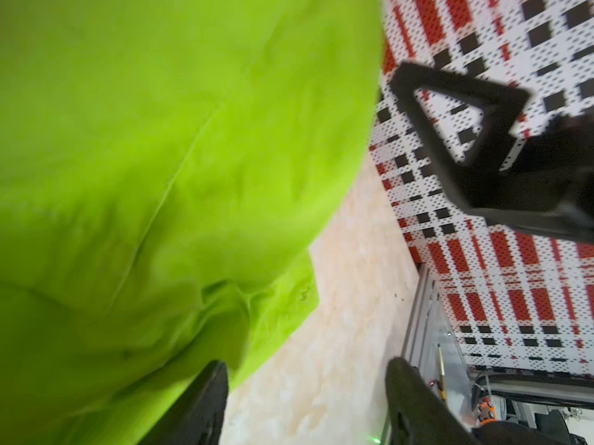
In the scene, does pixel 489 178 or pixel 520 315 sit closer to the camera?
pixel 489 178

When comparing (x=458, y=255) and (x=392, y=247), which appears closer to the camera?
(x=392, y=247)

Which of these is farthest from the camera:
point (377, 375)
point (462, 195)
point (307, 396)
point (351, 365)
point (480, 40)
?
point (480, 40)

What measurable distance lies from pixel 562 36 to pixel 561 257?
29.6cm

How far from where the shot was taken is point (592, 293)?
40.4cm

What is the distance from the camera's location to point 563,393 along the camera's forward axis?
1.549ft

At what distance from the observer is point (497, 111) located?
14.1 centimetres

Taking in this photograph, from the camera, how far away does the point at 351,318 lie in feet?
0.956

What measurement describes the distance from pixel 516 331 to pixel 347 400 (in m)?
0.442

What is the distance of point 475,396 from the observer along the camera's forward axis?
1.805ft

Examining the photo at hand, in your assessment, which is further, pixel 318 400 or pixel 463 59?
pixel 463 59

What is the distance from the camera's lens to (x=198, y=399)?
0.238 feet

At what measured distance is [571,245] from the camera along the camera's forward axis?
391 millimetres

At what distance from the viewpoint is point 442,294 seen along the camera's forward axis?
1.760 ft

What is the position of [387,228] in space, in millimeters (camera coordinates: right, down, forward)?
(145, 9, 419)

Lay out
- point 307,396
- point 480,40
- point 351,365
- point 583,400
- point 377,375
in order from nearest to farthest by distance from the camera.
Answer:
point 307,396 → point 351,365 → point 377,375 → point 480,40 → point 583,400

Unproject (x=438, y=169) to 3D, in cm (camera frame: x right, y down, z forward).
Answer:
(7.8, -2.7, 14.4)

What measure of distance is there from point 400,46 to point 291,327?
1.307ft

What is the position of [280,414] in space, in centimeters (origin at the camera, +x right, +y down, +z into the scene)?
(-1.1, 13.3, 19.7)

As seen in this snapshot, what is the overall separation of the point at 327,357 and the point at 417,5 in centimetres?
43.3

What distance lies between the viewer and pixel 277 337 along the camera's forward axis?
7.91 inches

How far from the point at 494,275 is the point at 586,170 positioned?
1.483 ft

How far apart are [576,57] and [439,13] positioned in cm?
16.8
